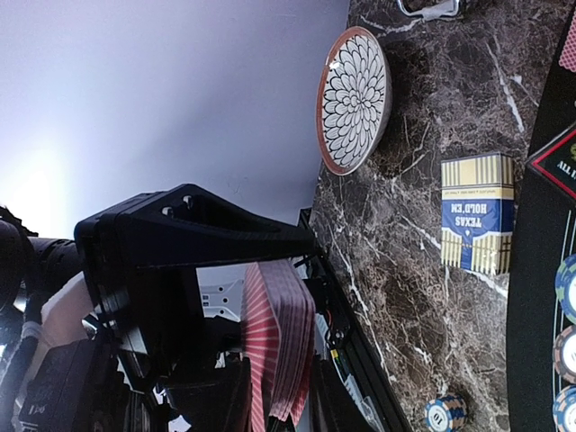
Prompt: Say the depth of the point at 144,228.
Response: 109 mm

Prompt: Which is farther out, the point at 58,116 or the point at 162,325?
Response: The point at 58,116

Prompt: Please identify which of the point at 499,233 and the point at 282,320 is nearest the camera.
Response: The point at 282,320

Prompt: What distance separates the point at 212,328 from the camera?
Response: 181 mm

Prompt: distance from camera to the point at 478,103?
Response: 214 mm

